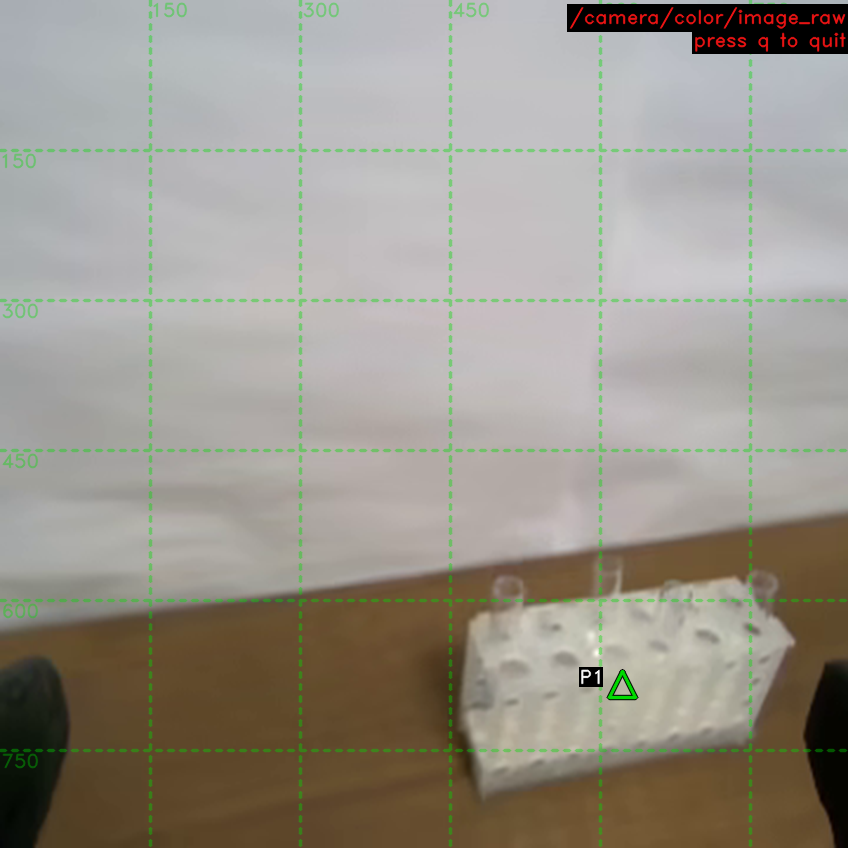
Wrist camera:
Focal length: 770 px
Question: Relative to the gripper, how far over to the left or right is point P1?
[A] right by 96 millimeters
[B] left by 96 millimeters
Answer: [A] right by 96 millimeters

